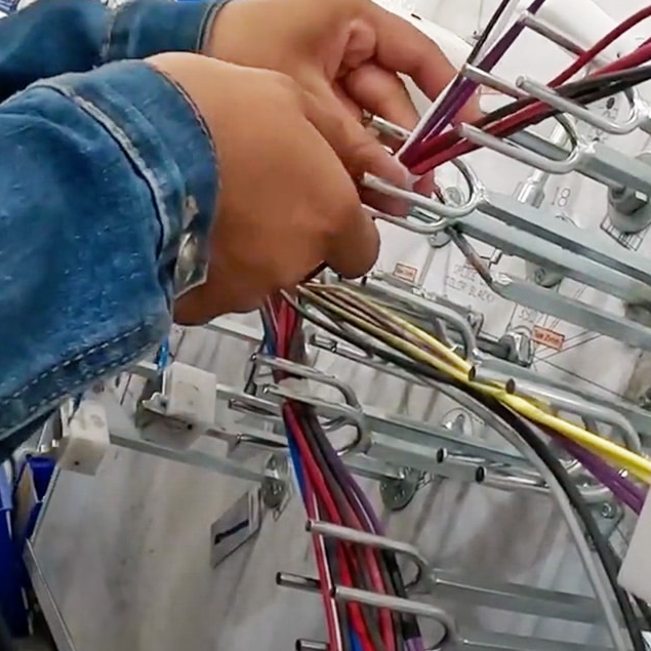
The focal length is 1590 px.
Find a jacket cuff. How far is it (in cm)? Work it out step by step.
Pixel: (158, 157)
Opposite edges: (114, 64), (205, 279)
Apparent span = sqrt((205 - 114)^2 + (279 - 64)^2) = 233 px
Actual span: about 8.2 cm
Depth = focal length * actual span / apparent span = 1590 * 8.2 / 233 = 56.0 cm
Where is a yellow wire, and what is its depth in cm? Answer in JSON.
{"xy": [466, 374], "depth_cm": 70.3}
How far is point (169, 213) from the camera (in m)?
0.551
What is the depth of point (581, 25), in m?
0.771
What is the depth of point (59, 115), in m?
0.539
